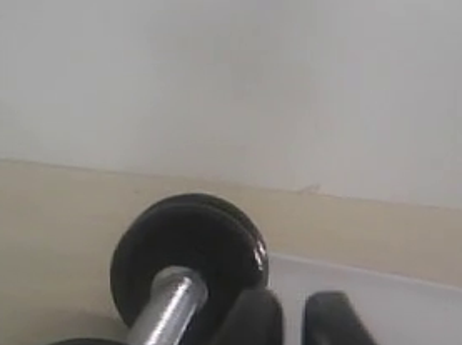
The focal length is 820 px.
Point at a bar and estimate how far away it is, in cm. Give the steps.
Position in the image: (165, 312)
Endpoints: (148, 299), (190, 324)
Apparent size = sqrt((190 - 148)^2 + (324 - 299)^2) = 49 px
Physical size: about 2.6 cm
Distance from the camera = focal length * physical size / apparent size = 820 * 2.6 / 49 = 43.5 cm
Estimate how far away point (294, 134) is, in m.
0.76
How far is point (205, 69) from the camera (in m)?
0.70
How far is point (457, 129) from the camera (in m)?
0.81
